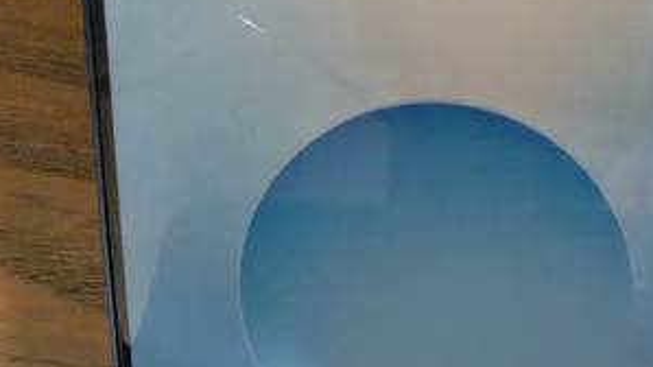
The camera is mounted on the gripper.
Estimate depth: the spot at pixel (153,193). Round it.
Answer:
3 inches
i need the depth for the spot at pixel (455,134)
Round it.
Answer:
3 inches
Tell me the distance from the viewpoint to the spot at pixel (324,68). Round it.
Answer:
3 inches
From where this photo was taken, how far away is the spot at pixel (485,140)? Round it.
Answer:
3 inches
